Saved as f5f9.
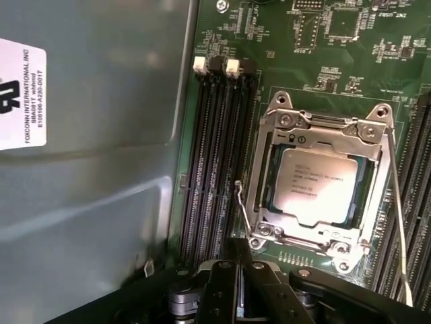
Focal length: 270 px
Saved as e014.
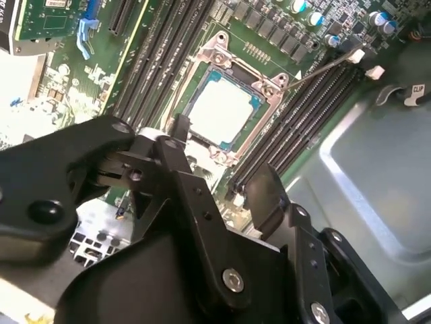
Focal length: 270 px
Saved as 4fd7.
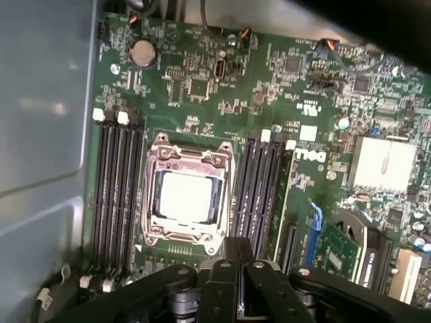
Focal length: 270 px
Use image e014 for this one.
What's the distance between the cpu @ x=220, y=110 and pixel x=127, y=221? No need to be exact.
173 millimetres
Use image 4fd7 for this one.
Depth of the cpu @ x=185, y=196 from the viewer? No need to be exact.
226 millimetres
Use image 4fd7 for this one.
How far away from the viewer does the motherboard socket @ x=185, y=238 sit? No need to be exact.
234 millimetres
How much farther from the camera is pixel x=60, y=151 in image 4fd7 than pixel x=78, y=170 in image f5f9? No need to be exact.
92 millimetres
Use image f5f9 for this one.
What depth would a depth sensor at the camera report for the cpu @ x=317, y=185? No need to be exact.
155 millimetres
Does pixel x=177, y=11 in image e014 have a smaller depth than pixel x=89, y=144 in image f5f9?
no
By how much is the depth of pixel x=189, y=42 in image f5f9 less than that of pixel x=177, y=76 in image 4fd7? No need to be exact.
50 millimetres
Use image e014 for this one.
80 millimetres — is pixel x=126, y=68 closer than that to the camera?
no
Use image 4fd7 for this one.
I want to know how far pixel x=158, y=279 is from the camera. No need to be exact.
100 millimetres
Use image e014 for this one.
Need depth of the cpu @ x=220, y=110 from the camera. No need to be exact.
211 millimetres
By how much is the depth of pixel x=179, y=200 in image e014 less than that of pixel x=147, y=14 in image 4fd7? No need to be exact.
108 millimetres
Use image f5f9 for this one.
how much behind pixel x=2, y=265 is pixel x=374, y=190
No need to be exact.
67 millimetres
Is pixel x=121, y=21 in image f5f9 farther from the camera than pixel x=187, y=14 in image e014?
no
